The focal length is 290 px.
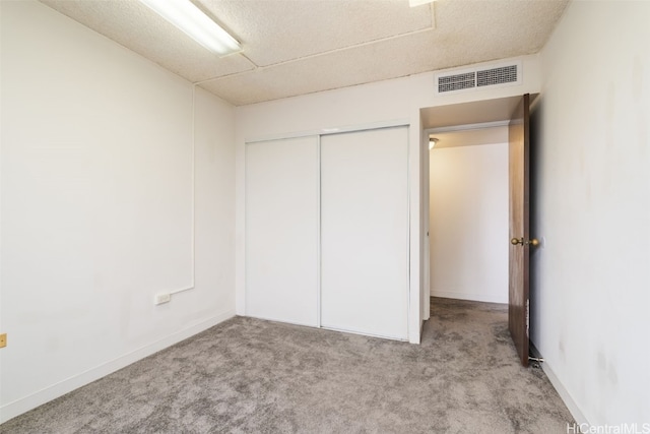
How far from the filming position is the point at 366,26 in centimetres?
208

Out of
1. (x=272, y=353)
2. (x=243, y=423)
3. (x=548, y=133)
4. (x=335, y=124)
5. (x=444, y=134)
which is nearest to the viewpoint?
(x=243, y=423)

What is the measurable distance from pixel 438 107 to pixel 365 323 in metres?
2.25

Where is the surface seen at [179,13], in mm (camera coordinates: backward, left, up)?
(-1891, 946, 1318)

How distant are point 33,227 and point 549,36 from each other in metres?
3.77

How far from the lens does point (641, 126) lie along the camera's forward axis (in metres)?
1.17

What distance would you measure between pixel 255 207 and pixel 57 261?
1.88 metres

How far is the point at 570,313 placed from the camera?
70.8 inches

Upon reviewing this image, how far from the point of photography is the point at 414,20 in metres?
2.02

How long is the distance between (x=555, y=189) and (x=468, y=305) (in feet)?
8.05

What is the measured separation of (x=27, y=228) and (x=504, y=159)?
5067 millimetres

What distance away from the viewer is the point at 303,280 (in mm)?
3297

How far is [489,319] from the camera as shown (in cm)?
341

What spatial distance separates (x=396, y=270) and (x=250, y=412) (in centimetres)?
175

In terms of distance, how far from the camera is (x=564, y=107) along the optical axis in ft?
6.29

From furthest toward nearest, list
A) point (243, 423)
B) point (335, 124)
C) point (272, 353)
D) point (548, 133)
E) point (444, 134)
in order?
point (444, 134) > point (335, 124) > point (272, 353) > point (548, 133) > point (243, 423)

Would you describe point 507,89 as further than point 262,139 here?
No

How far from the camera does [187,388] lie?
2.04m

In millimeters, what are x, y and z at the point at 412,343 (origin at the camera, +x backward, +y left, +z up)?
(-2758, -832, -1192)

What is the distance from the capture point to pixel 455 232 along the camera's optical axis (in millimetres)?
4461

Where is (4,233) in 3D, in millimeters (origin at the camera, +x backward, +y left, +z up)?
(-1707, 1877, -95)

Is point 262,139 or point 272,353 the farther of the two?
point 262,139

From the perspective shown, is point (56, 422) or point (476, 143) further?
point (476, 143)
